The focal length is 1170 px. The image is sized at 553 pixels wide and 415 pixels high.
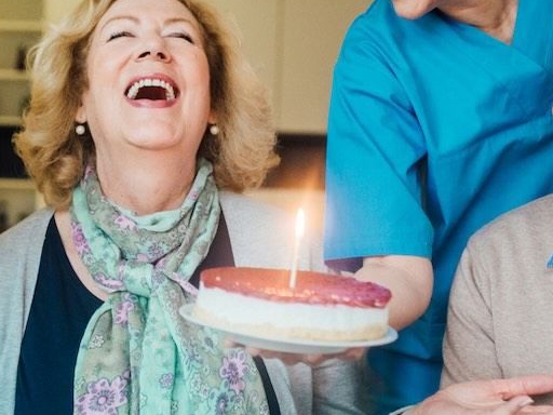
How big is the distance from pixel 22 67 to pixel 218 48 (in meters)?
5.69

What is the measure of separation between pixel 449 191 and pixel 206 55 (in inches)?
19.0

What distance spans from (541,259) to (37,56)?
0.93 m

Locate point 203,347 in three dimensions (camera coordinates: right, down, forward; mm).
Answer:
(-116, 221, 1841)

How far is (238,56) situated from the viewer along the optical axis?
2092 mm

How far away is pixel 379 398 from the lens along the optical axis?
2058 millimetres

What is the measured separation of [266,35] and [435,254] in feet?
17.4

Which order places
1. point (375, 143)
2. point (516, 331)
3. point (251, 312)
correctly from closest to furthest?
1. point (251, 312)
2. point (516, 331)
3. point (375, 143)

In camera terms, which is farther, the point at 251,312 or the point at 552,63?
the point at 552,63

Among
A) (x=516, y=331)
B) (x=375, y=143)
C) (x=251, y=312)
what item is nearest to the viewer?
(x=251, y=312)

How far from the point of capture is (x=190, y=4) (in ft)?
6.70

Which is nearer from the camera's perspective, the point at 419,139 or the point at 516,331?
the point at 516,331

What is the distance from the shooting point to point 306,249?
1947 mm

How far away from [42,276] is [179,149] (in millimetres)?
302

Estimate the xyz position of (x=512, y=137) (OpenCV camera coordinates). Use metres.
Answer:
(0.40, -0.12, 2.02)

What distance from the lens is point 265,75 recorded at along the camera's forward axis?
7222 millimetres

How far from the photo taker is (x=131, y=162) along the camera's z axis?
6.29 feet

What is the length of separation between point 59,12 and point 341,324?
20.5 ft

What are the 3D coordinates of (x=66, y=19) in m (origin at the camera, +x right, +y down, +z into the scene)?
(-0.37, -0.33, 2.03)

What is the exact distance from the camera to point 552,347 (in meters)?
1.64

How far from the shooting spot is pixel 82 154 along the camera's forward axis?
2.04m

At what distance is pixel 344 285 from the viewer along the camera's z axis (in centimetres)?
138
